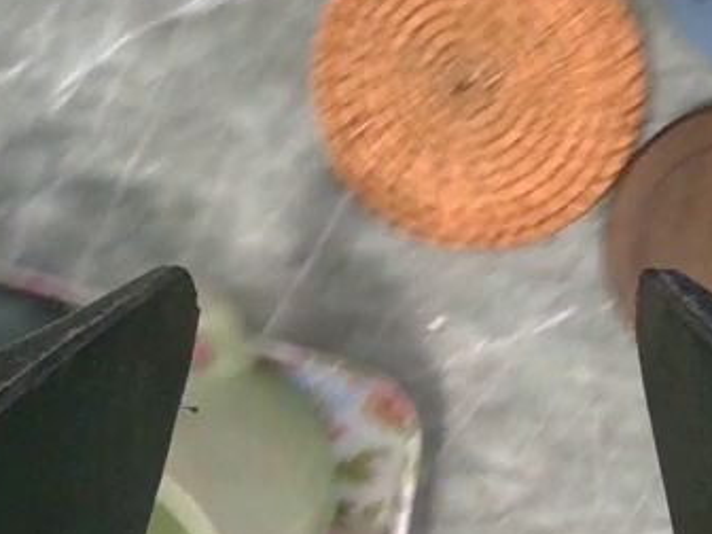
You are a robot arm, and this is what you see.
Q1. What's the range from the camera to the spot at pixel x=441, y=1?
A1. 280 millimeters.

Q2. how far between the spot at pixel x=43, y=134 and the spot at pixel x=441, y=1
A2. 161 millimeters.

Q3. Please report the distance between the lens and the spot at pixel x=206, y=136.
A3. 326 millimeters.

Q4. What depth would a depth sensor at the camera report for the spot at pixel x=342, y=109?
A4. 301 millimeters.

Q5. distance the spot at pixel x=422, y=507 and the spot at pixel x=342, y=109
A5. 144 millimeters.

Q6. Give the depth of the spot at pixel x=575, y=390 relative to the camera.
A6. 304 millimeters.

